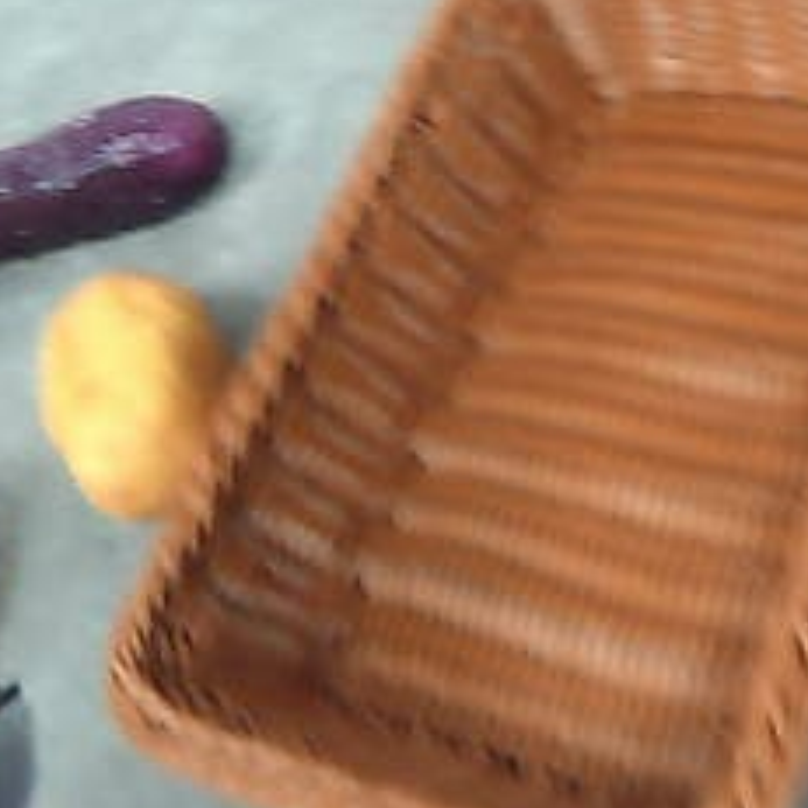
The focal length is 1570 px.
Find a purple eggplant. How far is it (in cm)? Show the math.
Location: (120, 166)
Edge pixels: (22, 144), (56, 247)
Apparent span = √((56 − 22)² + (247 − 144)²) = 108 px
True span ≈ 3.9 cm
Distance = focal length × true span ÷ apparent span = 1570 × 3.9 ÷ 108 = 56.7 cm
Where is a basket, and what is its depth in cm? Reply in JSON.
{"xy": [501, 592], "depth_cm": 45.8}
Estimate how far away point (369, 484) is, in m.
0.472
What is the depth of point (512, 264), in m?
0.511
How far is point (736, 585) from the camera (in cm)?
43.4
